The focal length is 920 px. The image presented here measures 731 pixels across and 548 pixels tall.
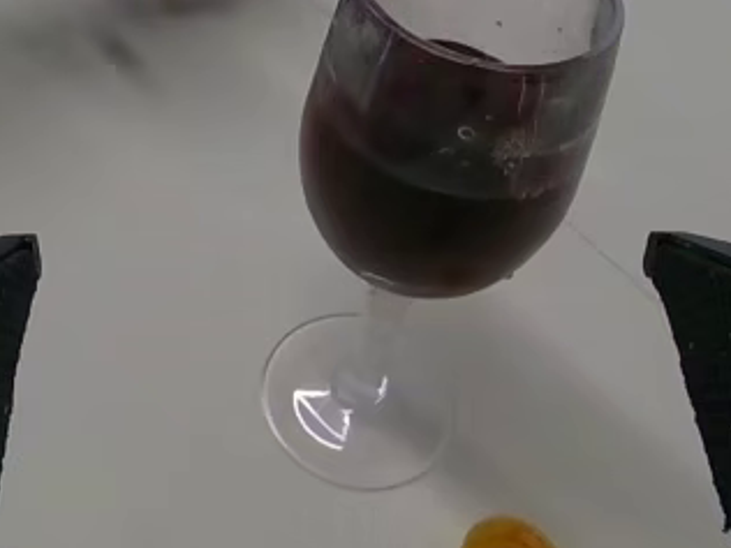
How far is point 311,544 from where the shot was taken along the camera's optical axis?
295mm

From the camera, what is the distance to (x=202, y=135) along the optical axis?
391 millimetres

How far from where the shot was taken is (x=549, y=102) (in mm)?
185

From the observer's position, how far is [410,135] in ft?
0.624

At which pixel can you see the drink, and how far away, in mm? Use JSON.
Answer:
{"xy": [431, 202], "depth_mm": 198}

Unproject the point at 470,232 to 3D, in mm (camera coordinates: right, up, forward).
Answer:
(23, 10, 205)

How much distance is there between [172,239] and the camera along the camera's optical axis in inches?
13.97

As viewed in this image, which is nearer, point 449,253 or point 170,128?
point 449,253

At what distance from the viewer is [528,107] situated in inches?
7.24

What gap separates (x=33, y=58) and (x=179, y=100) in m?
0.072

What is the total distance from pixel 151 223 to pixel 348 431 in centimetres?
11.4

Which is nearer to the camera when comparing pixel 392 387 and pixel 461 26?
pixel 461 26

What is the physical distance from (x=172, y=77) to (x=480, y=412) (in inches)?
8.01

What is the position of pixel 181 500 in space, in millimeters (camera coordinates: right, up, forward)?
(-59, -72, 295)

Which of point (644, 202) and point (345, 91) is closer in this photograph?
point (345, 91)

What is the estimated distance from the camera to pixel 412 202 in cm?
19.9

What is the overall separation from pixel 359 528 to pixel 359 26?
0.175 metres

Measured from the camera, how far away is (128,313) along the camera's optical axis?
1.088 feet
